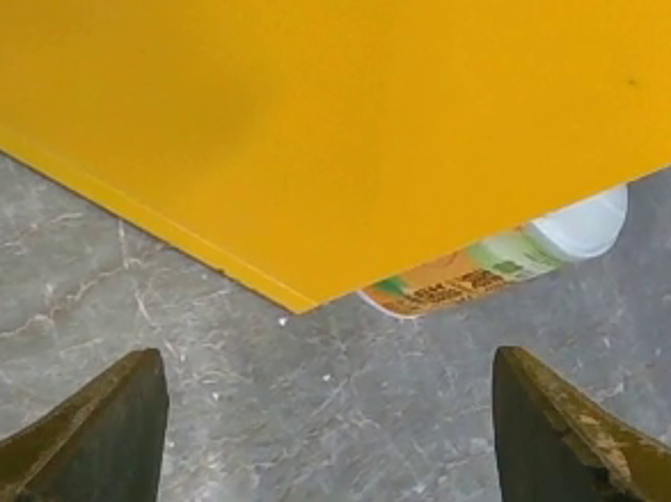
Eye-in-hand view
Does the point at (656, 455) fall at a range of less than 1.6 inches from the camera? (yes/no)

no

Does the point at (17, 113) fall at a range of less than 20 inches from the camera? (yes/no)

yes

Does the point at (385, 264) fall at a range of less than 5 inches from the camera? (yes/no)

no

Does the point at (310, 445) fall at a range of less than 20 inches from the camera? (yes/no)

yes

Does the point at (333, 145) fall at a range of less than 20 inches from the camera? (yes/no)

yes

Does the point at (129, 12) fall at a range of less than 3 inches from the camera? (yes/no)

no

